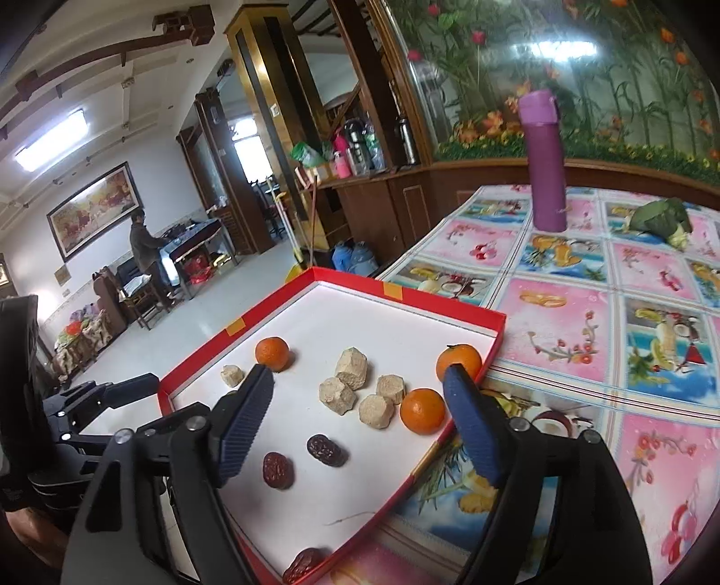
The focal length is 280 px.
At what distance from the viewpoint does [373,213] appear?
1624mm

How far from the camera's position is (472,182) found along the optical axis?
122.8cm

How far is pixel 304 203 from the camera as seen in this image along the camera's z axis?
209.2 centimetres

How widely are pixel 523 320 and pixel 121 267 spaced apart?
16.650 ft

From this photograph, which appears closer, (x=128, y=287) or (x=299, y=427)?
(x=299, y=427)

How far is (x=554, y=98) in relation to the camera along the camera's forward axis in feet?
0.789

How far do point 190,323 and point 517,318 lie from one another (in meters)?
2.890

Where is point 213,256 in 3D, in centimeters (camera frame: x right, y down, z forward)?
(-222.9, -62.8, 387.7)

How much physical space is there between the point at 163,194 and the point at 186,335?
3194 millimetres

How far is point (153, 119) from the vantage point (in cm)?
294.5

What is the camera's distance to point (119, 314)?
2852 mm

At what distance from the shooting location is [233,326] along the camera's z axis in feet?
1.018

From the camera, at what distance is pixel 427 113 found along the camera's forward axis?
1.231 metres

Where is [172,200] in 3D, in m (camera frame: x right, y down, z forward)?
(-3.276, -1.710, 3.917)

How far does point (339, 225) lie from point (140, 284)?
2.616 metres

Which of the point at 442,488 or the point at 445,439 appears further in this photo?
the point at 445,439

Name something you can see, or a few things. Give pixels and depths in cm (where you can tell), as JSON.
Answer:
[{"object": "flowered tablecloth", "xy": [630, 338]}, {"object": "purple flask", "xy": [546, 162], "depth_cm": 30.4}]

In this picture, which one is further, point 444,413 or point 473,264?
point 473,264
